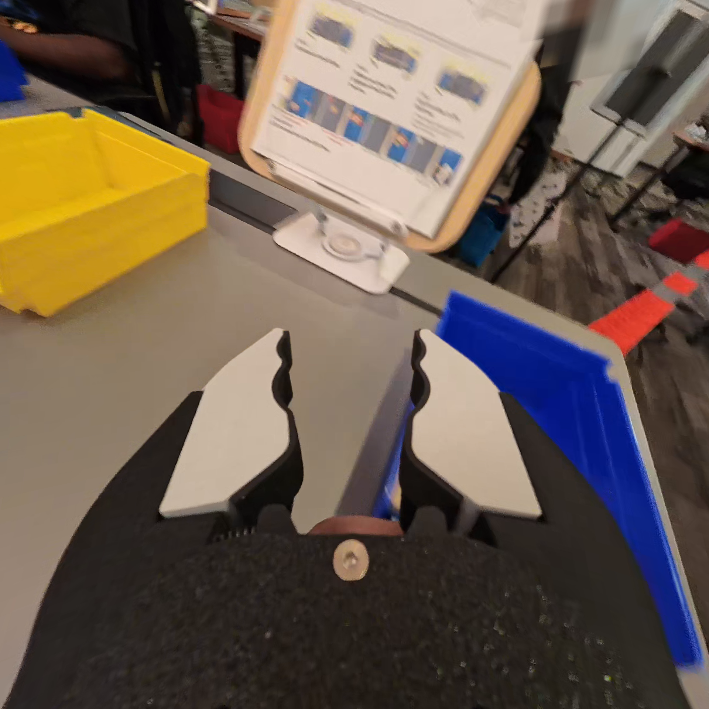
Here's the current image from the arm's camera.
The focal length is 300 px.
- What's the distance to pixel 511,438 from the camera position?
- ~0.076m.
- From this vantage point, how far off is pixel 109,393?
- ~0.298m.
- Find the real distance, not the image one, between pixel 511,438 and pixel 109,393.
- ~0.361m.
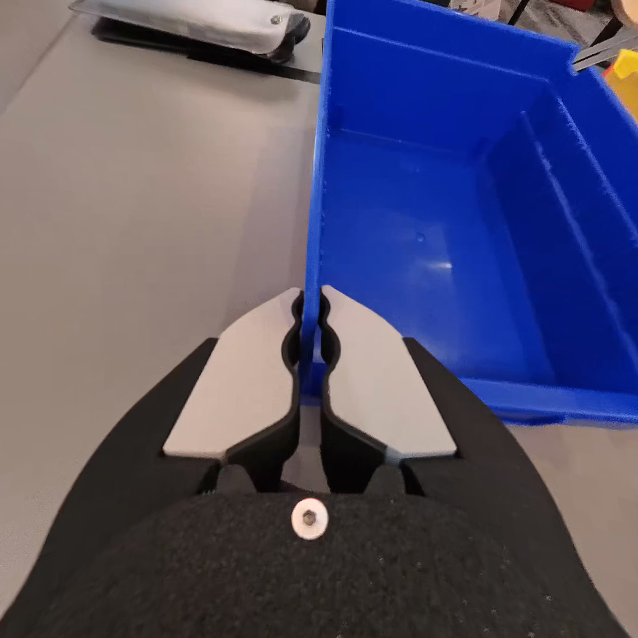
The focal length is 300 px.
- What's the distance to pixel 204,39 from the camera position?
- ~0.289m.
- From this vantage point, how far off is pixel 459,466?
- ~0.062m.
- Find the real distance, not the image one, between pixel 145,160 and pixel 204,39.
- ~0.159m.
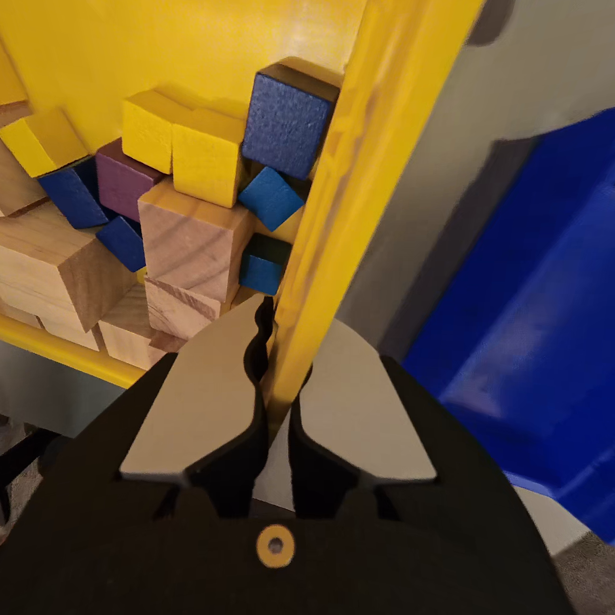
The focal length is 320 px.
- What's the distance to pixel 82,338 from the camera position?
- ~0.169m.
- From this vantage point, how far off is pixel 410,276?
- ~0.303m.
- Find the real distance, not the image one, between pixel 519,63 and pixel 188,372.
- ~0.301m.
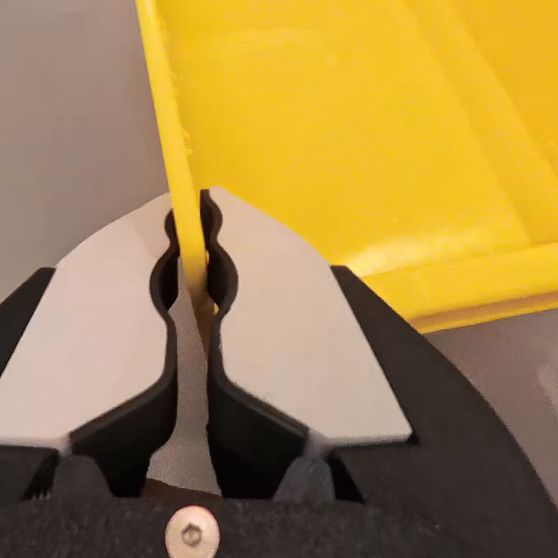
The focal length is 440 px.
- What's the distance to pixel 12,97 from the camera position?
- ~0.243m.
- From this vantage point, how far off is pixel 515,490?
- ~0.067m.
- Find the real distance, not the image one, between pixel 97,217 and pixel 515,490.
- ~0.213m.
